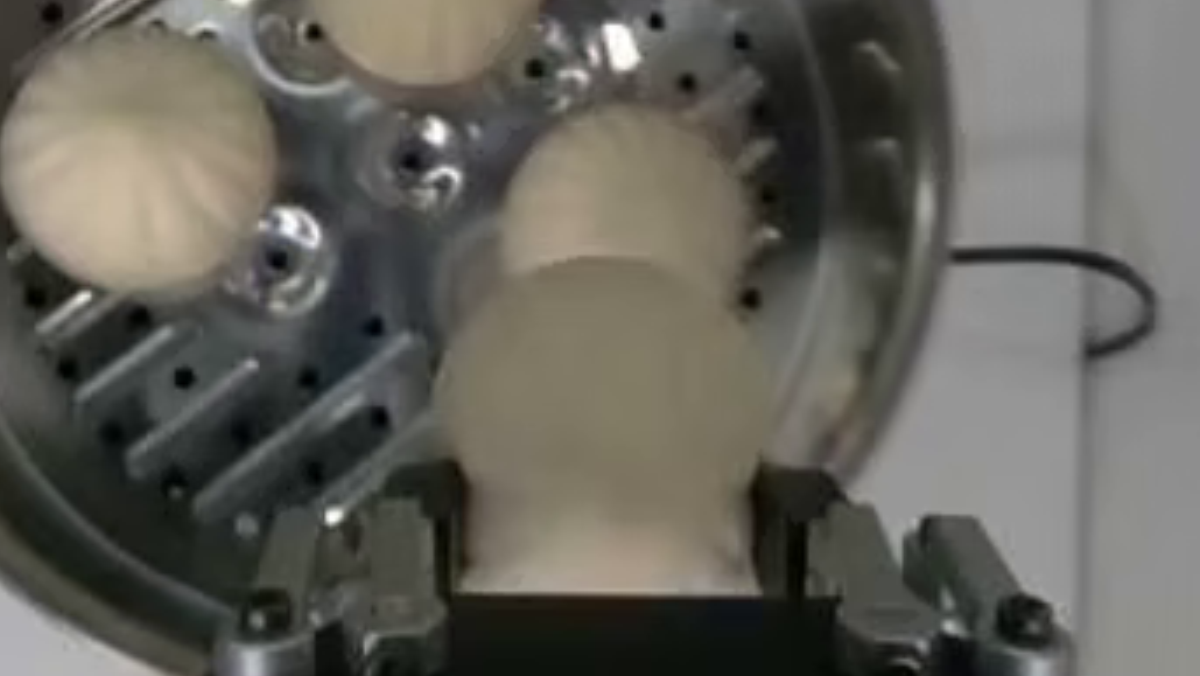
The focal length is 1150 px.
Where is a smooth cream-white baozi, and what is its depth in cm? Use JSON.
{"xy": [138, 131], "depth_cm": 30.9}
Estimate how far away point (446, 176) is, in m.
0.368
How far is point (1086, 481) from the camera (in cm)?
53.8
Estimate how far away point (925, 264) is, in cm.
30.6
